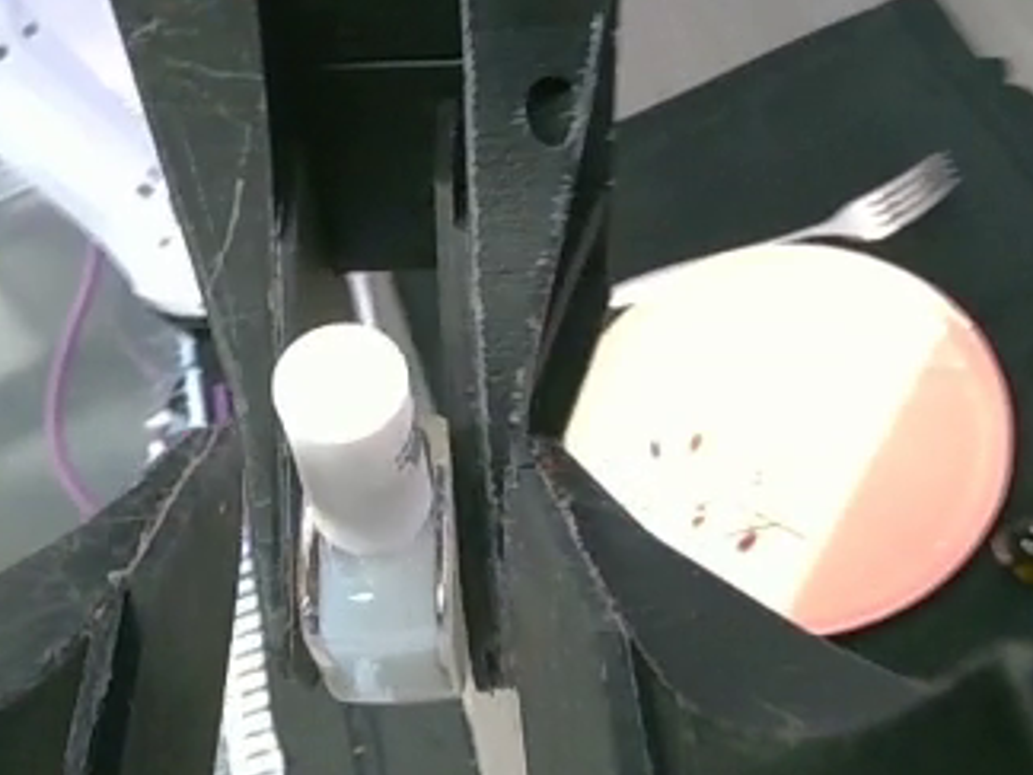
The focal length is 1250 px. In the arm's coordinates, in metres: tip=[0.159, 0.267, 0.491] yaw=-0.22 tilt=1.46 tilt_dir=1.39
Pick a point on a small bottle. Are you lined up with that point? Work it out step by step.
Small bottle: at (380, 575)
Where the gripper would land if it went straight down: (367, 452)
Error right in the image ≈ -0.005 m
Error up in the image ≈ -0.008 m
Image right, in the arm's axes = (cos(yaw), sin(yaw)) = (cos(-0.22), sin(-0.22)) = (0.976, -0.218)
Image up, in the arm's axes = (-sin(yaw), cos(yaw)) = (0.218, 0.976)
Move = error right × image right + error up × image up = -0.005 × (0.976, -0.218) + (-0.008) × (0.218, 0.976) = (-0.007, -0.007) m
Goal = tip + move = (0.159, 0.267) + (-0.007, -0.007) = (0.152, 0.260) m
Distance to move = √((-0.007)² + (-0.007)²) = 0.010 m
Lined up (within 0.02 m)? 0.010 < 0.02, so yes
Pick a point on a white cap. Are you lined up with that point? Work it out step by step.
White cap: at (339, 381)
Where the gripper would land if it went straight down: (367, 452)
Error right in the image ≈ 0.000 m
Error up in the image ≈ 0.003 m
Image right, in the arm's axes = (cos(yaw), sin(yaw)) = (cos(-0.22), sin(-0.22)) = (0.976, -0.218)
Image up, in the arm's axes = (-sin(yaw), cos(yaw)) = (0.218, 0.976)
Move = error right × image right + error up × image up = 0.000 × (0.976, -0.218) + 0.003 × (0.218, 0.976) = (0.001, 0.003) m
Goal = tip + move = (0.159, 0.267) + (0.001, 0.003) = (0.160, 0.270) m
Distance to move = √(0.001² + 0.003²) = 0.003 m
Lined up (within 0.02 m)? 0.003 < 0.02, so yes
